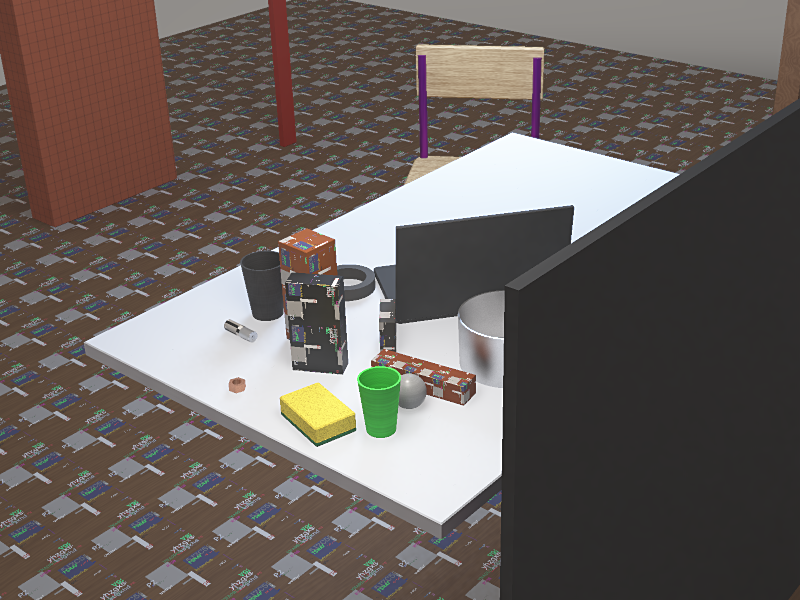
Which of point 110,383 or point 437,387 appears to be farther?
point 110,383

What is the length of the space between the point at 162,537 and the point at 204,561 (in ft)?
0.508

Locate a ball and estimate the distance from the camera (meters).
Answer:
(411, 391), 1.830 meters

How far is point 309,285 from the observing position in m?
1.891

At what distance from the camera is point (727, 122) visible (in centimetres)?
552.7

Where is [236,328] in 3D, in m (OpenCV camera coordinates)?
(-0.293, 0.051, 2.076)

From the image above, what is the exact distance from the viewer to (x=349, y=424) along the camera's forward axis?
179.9cm

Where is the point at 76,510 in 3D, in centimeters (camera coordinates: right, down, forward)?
(-85.9, 55.9, 307.5)

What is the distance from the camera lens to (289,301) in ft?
6.279

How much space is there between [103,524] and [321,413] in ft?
4.736

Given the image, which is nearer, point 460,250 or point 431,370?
point 431,370

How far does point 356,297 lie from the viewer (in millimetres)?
2192

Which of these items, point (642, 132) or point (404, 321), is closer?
point (404, 321)

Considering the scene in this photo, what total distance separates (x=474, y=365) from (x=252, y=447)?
152.1cm

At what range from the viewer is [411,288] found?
2.067 meters

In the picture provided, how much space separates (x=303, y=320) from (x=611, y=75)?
4.648m

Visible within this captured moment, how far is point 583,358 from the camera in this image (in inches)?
59.57

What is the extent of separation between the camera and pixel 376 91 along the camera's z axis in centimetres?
609.1

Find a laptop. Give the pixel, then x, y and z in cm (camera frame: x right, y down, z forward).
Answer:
(467, 258), at (12.0, -7.4, 205.6)
